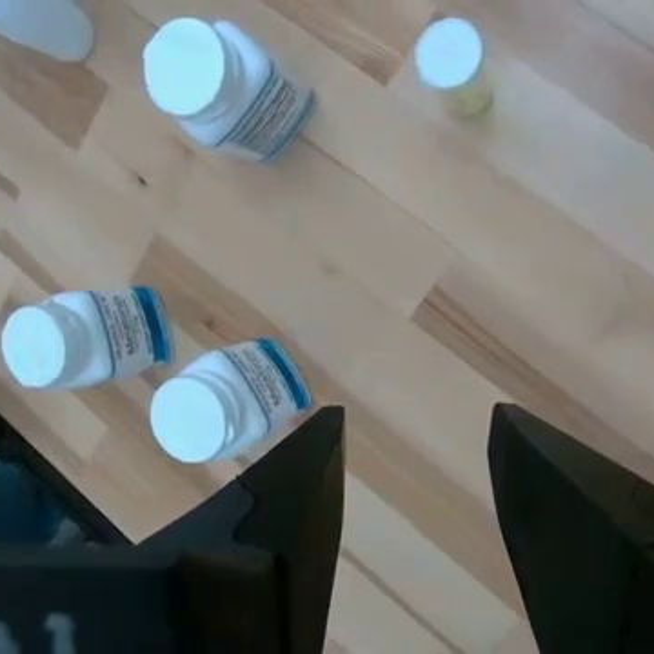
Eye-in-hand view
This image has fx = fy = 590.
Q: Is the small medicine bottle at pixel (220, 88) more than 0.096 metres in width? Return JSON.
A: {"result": false}
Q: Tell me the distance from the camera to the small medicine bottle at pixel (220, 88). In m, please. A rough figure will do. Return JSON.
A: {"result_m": 0.24}
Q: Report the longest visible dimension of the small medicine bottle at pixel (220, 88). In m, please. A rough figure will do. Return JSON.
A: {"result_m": 0.08}
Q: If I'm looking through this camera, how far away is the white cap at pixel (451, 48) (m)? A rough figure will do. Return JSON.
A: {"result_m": 0.23}
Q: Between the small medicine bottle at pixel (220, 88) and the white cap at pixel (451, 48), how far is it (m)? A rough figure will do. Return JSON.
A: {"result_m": 0.09}
